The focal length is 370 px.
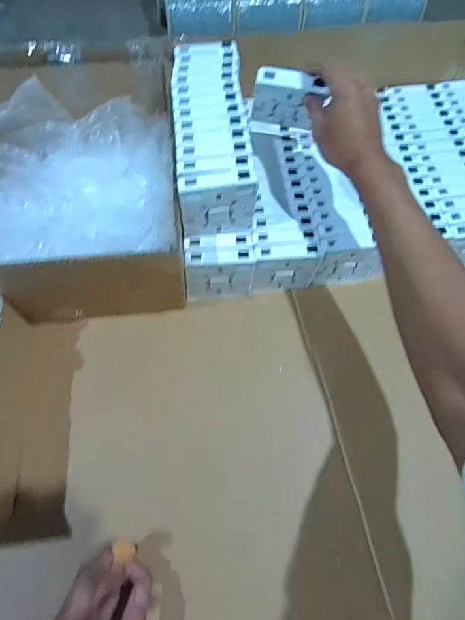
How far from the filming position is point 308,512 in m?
0.43

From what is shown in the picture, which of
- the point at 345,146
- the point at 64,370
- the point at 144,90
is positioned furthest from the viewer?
the point at 144,90

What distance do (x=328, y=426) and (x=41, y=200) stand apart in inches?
18.51

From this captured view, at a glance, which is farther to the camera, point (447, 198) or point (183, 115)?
point (447, 198)

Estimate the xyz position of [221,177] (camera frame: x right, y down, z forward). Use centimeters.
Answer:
(-1.3, -14.5, 39.5)

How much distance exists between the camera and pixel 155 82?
514mm

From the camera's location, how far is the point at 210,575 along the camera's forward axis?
40.4 cm

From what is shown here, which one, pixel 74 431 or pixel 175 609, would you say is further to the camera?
pixel 74 431

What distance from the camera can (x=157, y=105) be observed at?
20.98 inches

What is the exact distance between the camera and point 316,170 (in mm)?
525

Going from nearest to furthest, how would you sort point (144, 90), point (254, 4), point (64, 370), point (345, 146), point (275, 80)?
1. point (345, 146)
2. point (275, 80)
3. point (64, 370)
4. point (144, 90)
5. point (254, 4)

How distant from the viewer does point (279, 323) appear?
511 mm

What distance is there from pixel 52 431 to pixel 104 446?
6.5 centimetres

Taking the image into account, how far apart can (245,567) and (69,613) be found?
0.17 metres

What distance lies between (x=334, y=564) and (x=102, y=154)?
60.2 cm

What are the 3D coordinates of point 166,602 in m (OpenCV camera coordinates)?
(-0.065, 0.279, 0.385)

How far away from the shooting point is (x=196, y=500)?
0.43 meters

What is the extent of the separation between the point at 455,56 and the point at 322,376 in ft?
1.85

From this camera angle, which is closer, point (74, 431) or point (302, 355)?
point (74, 431)

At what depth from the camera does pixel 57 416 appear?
0.45 metres

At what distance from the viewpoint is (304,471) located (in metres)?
0.44

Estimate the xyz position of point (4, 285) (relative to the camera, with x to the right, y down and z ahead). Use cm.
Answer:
(-25.2, -2.8, 39.9)

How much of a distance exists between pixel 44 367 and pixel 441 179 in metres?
0.59
